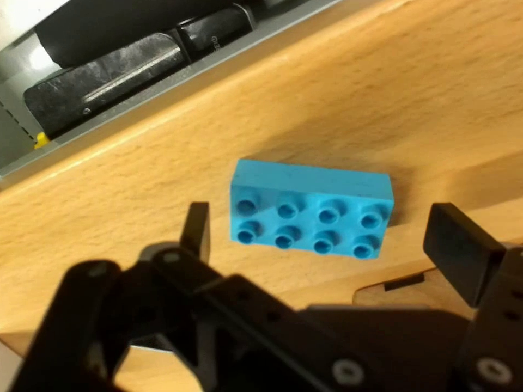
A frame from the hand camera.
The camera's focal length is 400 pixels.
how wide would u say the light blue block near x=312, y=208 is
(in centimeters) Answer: Width-wise, the light blue block near x=312, y=208 comes in at 3.6 cm.
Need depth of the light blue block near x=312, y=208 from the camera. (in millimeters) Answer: The camera is separated from the light blue block near x=312, y=208 by 164 mm.
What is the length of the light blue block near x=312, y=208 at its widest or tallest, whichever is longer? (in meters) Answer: In the real world, the longest dimension of the light blue block near x=312, y=208 is about 0.065 m.
